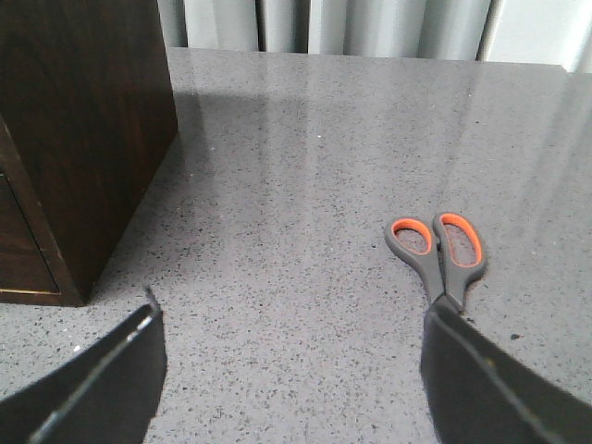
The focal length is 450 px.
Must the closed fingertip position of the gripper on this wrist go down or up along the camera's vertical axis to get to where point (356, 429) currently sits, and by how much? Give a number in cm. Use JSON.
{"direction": "down", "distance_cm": 9.3}

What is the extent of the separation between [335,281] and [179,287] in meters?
0.117

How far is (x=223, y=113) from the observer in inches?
21.61

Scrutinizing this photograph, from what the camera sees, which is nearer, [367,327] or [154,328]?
[154,328]

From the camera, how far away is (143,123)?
1.339 feet

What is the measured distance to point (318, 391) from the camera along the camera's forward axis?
278 mm

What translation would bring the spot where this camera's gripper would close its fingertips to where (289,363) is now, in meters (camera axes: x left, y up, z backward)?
(0.007, -0.065, -0.176)

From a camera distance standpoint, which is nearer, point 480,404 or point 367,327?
point 480,404

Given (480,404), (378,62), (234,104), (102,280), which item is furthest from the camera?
(378,62)

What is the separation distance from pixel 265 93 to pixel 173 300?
0.341 m

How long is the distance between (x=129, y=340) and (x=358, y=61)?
0.642 metres

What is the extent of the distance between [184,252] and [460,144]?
0.317m

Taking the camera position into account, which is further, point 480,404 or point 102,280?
point 102,280

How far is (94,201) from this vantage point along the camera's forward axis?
326mm

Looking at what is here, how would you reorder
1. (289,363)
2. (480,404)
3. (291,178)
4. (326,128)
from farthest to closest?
1. (326,128)
2. (291,178)
3. (289,363)
4. (480,404)

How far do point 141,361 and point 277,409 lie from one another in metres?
0.194

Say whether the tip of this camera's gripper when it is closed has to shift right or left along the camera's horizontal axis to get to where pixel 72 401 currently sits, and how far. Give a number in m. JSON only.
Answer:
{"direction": "left", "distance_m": 0.036}

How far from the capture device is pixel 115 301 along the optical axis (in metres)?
0.328

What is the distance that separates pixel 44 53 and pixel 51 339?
18.2 centimetres

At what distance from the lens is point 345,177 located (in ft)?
1.479

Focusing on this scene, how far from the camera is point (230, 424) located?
263mm

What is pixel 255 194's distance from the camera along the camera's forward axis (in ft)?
1.401

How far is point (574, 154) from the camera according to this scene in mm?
484

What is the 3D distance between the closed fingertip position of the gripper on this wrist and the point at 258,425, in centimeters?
17.3

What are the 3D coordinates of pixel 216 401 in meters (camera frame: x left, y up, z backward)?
(0.050, -0.114, -0.273)

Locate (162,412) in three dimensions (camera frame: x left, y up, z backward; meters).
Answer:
(0.081, -0.117, -0.268)

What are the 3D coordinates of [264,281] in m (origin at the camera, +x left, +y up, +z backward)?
(0.027, -0.053, -0.345)
